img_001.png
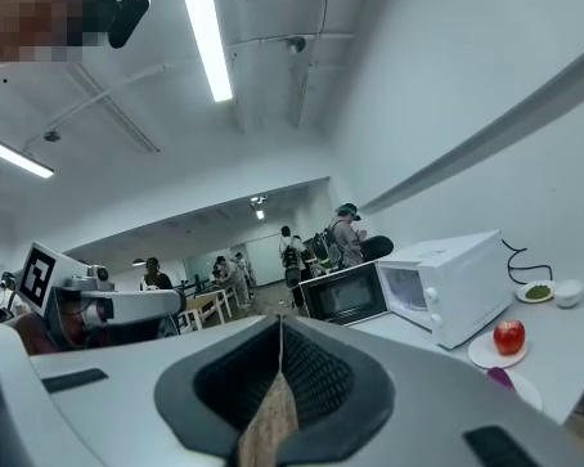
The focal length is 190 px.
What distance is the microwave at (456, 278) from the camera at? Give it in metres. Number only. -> 0.42
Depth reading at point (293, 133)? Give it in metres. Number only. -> 3.05
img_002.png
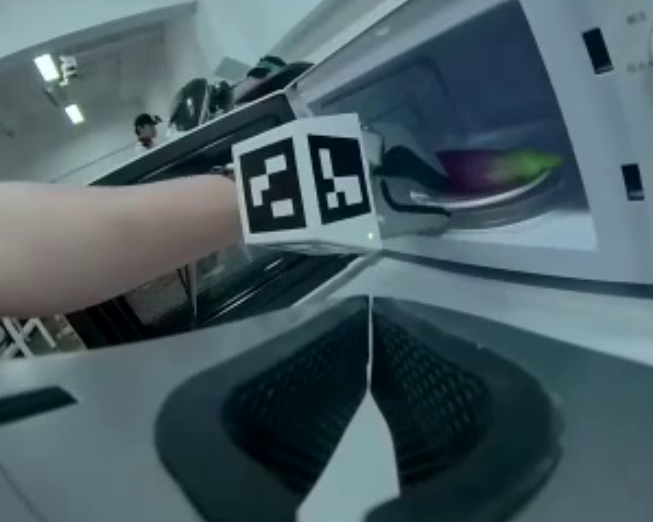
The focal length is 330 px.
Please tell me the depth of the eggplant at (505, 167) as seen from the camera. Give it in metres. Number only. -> 0.27
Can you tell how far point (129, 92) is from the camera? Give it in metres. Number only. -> 3.99
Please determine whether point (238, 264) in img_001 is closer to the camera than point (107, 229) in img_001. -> No
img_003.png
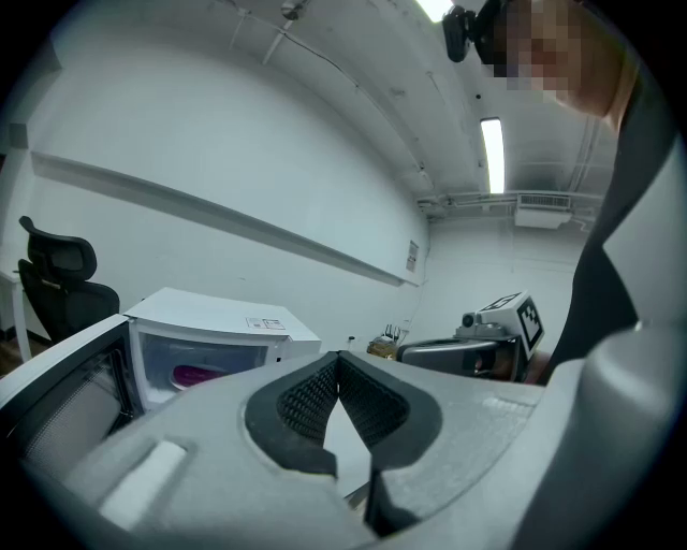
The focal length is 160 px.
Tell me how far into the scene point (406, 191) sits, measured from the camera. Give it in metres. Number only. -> 2.63
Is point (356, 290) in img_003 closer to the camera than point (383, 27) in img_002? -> No
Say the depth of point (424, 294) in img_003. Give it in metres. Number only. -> 3.35
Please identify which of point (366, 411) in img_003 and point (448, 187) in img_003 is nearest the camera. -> point (366, 411) in img_003
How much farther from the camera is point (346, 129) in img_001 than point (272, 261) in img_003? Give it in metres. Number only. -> 1.01
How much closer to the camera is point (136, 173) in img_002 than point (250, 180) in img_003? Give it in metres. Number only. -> 0.74
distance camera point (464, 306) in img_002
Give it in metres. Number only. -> 0.30
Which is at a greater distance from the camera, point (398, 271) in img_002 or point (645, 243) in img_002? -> point (398, 271) in img_002
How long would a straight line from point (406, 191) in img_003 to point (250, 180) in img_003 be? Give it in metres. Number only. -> 2.53
